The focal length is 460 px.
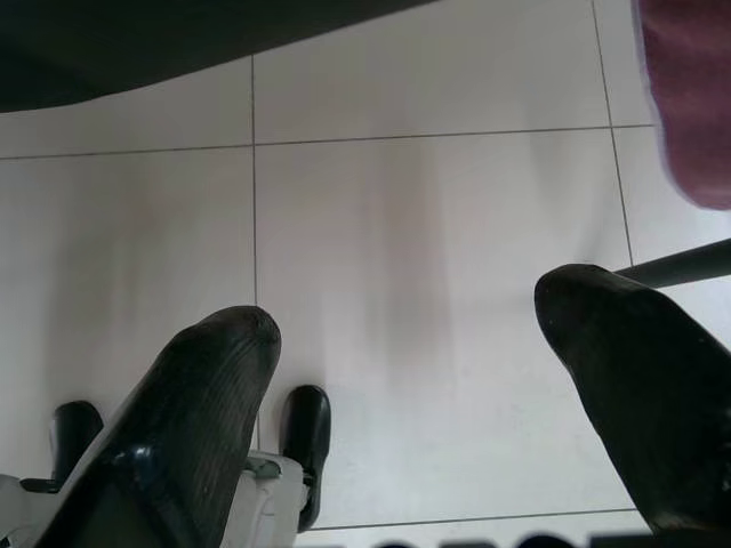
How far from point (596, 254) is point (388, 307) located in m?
0.33

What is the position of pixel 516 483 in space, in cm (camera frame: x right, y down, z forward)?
(22.0, 31.1, 65.6)

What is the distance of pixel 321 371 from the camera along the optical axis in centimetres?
67.5

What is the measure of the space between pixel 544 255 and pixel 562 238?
4.1 centimetres

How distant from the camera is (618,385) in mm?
75

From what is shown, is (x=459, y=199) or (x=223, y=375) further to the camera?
(x=459, y=199)

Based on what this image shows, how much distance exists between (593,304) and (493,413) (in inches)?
25.18

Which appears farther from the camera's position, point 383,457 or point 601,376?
point 383,457

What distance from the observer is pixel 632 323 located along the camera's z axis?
2.89 inches

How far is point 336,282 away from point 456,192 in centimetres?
23.5

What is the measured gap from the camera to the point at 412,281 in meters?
0.70

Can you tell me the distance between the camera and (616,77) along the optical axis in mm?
772

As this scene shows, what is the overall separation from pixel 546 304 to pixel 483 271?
61.7cm

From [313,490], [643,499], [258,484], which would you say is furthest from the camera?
[313,490]

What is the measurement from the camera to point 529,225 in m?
0.71

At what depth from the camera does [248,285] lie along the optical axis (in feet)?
2.29

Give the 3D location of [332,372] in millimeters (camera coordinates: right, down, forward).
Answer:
(-45, 155, 675)

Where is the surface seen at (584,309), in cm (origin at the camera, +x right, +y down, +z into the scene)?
(4.2, 0.8, 8.6)

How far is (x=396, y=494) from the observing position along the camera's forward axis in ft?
2.13

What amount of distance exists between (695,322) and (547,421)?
674mm

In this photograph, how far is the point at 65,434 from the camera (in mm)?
637

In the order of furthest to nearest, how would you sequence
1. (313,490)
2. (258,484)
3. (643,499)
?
1. (313,490)
2. (258,484)
3. (643,499)

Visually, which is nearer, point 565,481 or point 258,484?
point 258,484
